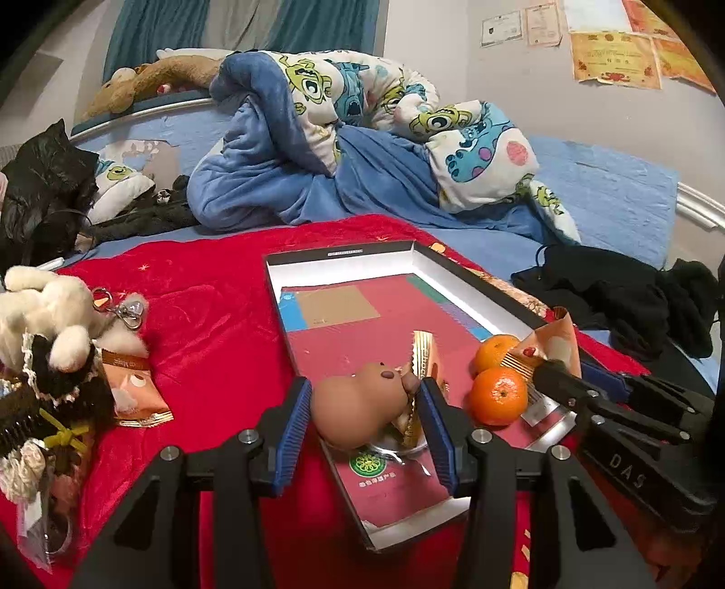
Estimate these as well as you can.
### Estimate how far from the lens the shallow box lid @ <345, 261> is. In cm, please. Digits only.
35.4

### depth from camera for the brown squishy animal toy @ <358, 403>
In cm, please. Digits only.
10.7

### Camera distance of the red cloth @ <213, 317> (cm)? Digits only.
26.7

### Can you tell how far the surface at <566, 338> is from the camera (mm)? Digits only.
135

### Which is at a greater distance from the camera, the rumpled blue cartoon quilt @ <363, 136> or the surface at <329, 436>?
rumpled blue cartoon quilt @ <363, 136>

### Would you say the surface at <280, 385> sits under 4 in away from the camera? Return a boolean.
False

